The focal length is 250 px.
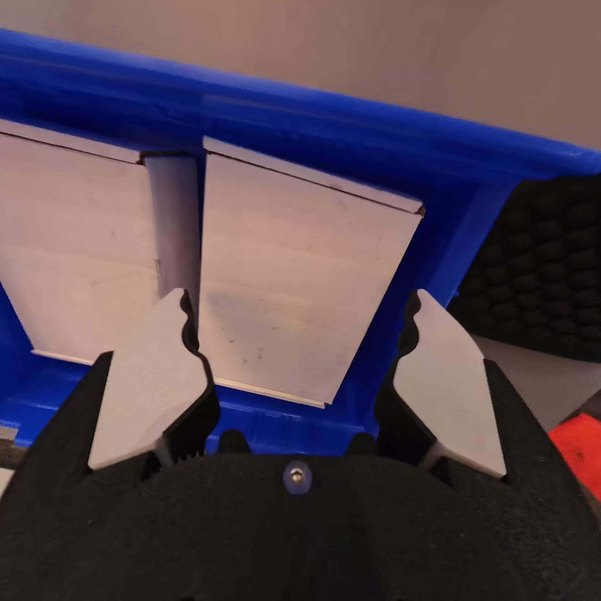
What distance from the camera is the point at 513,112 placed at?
0.140 metres

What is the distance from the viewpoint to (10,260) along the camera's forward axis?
15.2 cm

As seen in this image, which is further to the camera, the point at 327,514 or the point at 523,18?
the point at 523,18

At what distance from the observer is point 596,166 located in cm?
6.7

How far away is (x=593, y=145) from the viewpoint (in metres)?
0.144

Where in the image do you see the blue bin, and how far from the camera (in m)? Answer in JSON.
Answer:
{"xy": [292, 110], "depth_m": 0.071}

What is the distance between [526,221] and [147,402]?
21.1 centimetres

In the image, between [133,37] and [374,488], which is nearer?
[374,488]

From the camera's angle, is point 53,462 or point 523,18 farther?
point 523,18

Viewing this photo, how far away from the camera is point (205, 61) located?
0.142m

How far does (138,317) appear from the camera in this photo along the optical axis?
0.166 metres

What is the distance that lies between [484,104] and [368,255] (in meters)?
0.108

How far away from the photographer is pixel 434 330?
3.72 inches

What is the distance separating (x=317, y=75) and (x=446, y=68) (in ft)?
0.223

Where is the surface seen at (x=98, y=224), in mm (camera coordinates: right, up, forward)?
(-108, 41, 135)

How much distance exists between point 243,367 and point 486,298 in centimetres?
17.9

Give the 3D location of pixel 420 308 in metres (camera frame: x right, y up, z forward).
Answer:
(0.051, -0.004, 0.107)

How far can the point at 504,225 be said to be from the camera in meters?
0.156
